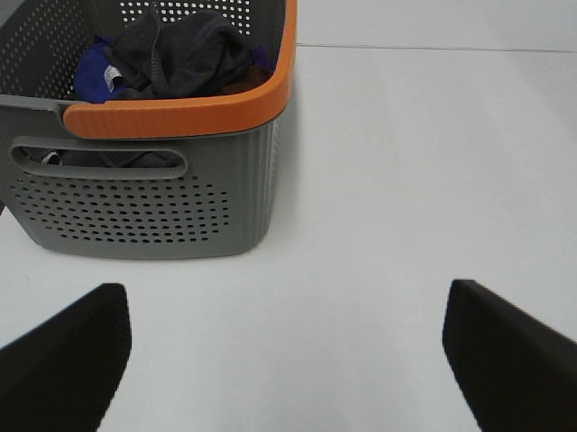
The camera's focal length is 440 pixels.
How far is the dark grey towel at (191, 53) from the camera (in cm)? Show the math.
Actual size ~ 15.2 cm
Opposite edges: (105, 53), (250, 53)
Apparent size = 250 - 105 = 145 px
Depth = focal length * actual size / apparent size = 440 * 15.2 / 145 = 46.1 cm
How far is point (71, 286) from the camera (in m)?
0.403
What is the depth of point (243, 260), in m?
0.427
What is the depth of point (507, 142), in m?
0.563
